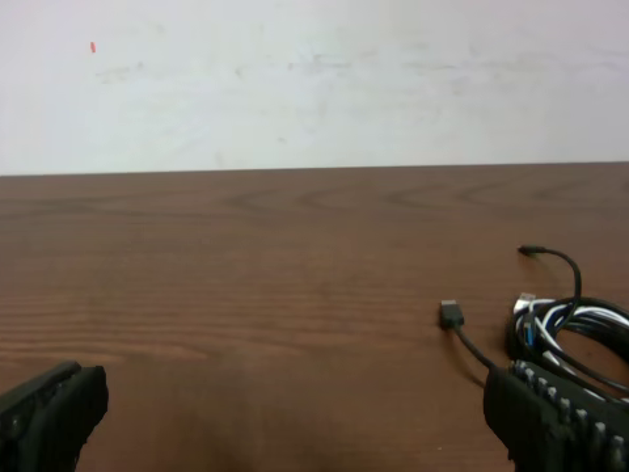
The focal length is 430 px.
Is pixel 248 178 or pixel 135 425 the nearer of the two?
pixel 135 425

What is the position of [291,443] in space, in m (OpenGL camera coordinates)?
(-0.014, -0.127, -0.259)

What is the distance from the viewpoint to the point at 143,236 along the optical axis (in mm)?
452

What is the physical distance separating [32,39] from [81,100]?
0.274ft

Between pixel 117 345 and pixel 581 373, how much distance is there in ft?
1.119

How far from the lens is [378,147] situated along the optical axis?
61.6cm

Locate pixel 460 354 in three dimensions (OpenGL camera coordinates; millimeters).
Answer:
(110, -90, -326)

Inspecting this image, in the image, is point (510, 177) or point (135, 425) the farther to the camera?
point (510, 177)

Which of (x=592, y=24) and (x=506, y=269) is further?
(x=592, y=24)

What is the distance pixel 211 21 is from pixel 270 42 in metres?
0.075

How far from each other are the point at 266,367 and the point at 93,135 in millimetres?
434

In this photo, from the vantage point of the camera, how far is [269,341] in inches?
12.97

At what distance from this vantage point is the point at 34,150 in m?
0.563

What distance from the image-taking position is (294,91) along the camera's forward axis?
1.848 ft

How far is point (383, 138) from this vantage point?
0.610m

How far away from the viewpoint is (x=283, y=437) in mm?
262

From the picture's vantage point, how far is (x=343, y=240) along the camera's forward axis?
1.503ft

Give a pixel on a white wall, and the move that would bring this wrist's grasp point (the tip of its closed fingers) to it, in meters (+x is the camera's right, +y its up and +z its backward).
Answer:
(295, 79), offset (-0.021, 0.238, -0.460)
